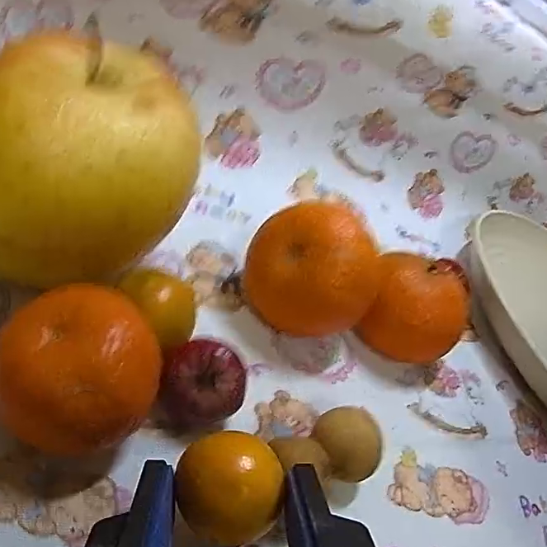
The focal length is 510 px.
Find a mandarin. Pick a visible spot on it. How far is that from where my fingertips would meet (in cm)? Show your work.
Where the fingertips would meet: at (222, 478), depth ~ 13.1 cm
Mandarin: at (76, 365), depth ~ 11.6 cm
Forward = object depth - fingertip depth = 11.6 - 13.1 = -1.5 cm
Right of the fingertips ~ -3.4 cm
Down from the fingertips ~ -3.0 cm
Total distance = sqrt(forward**2 + right**2 + down**2) = sqrt((-1.5)**2 + (-3.4)**2 + (-3.0)**2) = 4.8 cm
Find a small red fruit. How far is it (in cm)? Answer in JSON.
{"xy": [204, 378], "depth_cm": 14.6}
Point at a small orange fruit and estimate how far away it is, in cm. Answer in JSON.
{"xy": [228, 485], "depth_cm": 11.1}
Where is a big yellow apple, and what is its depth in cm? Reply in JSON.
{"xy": [69, 159], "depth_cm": 12.5}
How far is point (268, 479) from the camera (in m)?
0.114
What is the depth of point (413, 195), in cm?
29.5
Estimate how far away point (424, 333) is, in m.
0.185
